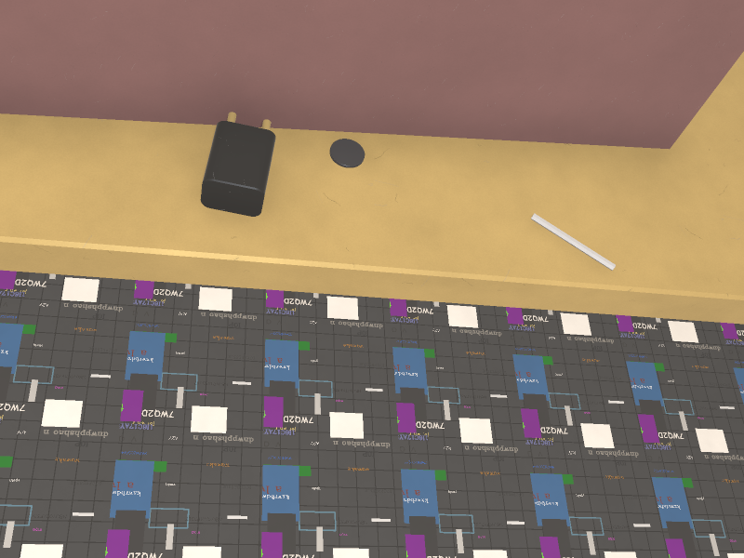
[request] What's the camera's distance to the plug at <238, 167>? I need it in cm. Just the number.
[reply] 45.2
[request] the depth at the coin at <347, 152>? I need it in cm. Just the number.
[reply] 50.2
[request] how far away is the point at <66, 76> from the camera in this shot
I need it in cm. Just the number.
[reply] 45.1
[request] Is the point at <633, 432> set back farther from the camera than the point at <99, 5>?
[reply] yes
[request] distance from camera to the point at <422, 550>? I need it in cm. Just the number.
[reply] 114.3
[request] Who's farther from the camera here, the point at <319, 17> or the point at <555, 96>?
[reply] point at <555, 96>
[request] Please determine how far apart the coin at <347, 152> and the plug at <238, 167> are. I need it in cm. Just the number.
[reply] 7.5
